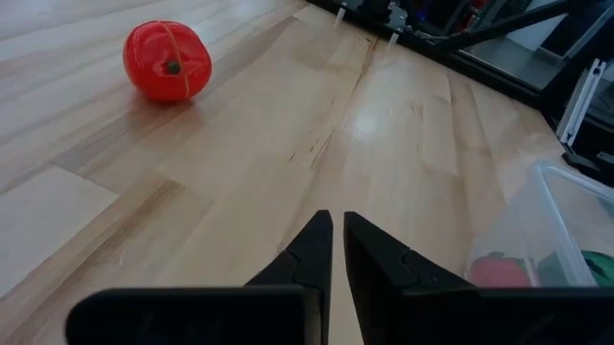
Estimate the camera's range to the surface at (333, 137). Somewhere near 0.287 meters.
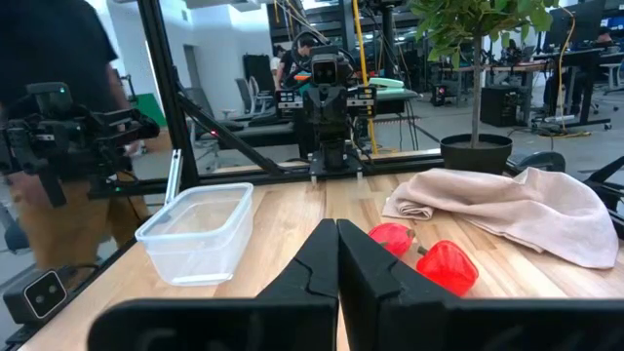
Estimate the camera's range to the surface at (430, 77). Somewhere near 4.818 meters.
